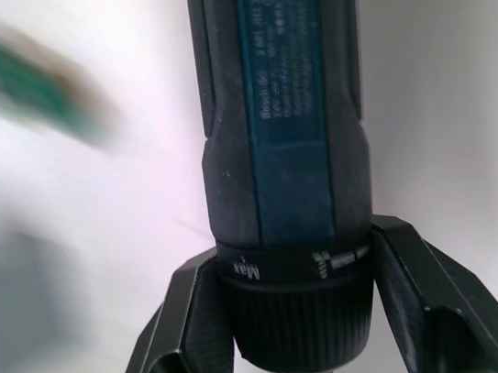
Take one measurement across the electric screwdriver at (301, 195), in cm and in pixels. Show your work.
True size ~ 3.4 cm
Edge pixels: (207, 204), (369, 190)
Apparent size = sqrt((369 - 207)**2 + (204 - 190)**2) = 163 px
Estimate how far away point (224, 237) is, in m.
0.08
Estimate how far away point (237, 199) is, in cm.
7.1
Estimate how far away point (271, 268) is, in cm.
7.2
